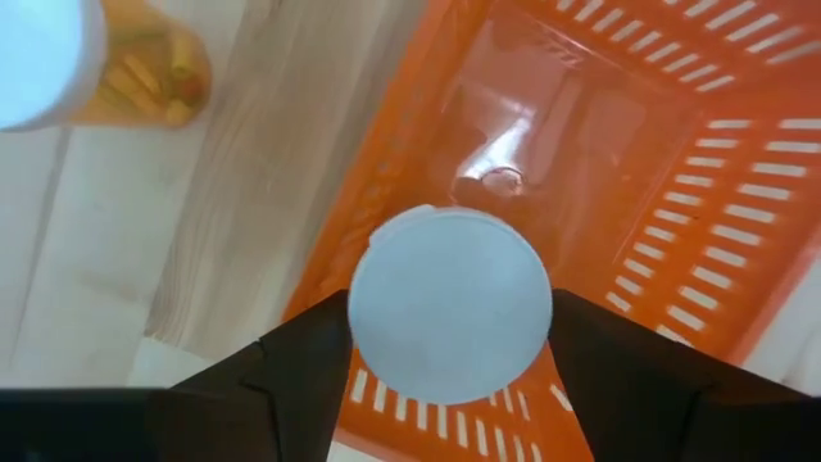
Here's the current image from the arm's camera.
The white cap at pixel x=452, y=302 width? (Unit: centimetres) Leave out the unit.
4.5

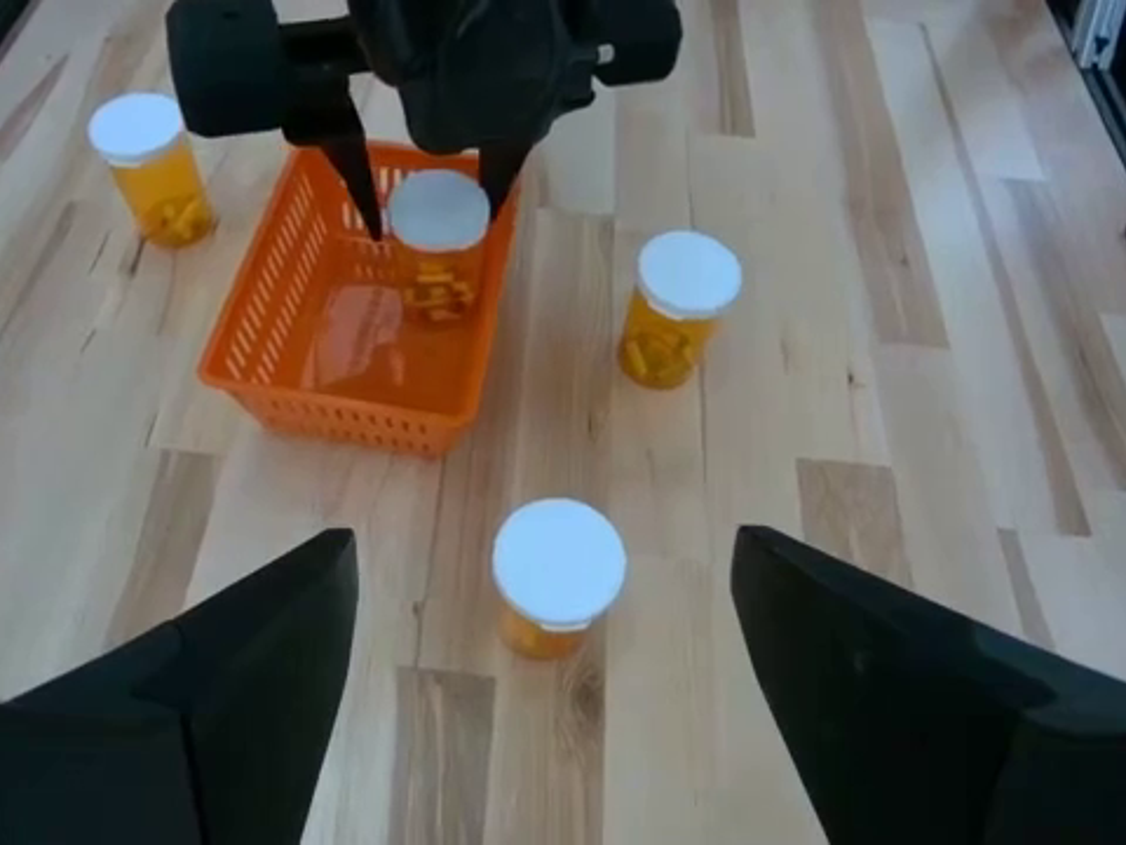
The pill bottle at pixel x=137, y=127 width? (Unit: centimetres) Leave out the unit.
3.9

